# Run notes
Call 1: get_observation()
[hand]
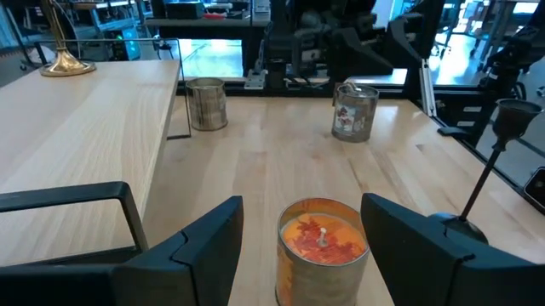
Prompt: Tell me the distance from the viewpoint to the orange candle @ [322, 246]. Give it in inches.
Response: 9.0 inches

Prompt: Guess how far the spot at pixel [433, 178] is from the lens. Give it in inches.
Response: 17.6 inches

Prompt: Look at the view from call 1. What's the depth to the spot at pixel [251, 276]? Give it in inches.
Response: 11.3 inches

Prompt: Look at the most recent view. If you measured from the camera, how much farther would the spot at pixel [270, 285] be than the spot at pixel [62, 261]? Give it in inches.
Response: 5.9 inches

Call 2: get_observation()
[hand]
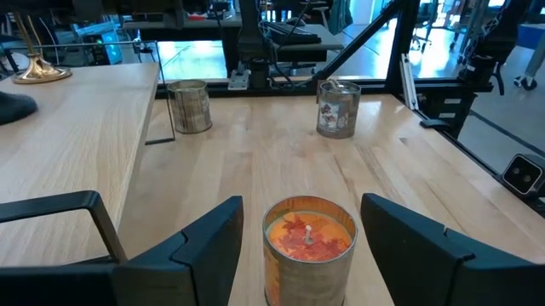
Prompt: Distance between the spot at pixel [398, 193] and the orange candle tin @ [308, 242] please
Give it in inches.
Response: 9.1 inches

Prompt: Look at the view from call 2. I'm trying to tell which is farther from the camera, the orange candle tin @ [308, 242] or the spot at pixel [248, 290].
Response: the spot at pixel [248, 290]

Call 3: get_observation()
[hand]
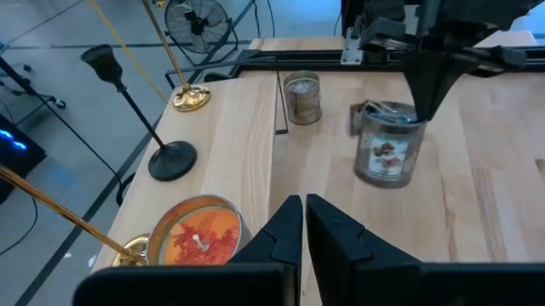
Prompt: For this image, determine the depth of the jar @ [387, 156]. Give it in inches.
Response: 13.5 inches

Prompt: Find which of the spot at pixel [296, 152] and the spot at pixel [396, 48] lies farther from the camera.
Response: the spot at pixel [296, 152]

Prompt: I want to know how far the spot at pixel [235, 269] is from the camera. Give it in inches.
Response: 1.4 inches

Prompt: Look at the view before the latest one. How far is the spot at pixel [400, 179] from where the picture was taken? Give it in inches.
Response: 17.0 inches

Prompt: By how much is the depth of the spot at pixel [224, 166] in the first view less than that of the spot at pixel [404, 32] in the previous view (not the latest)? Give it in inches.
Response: 8.5 inches

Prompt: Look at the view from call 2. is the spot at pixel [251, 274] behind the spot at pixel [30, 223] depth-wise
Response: yes

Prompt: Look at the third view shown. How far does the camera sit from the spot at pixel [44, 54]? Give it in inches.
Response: 131.1 inches

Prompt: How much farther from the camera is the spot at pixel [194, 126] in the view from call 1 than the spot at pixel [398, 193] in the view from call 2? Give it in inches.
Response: 6.7 inches

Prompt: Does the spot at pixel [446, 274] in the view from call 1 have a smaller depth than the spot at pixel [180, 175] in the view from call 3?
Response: yes

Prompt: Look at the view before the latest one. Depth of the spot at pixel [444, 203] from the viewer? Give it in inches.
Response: 15.1 inches

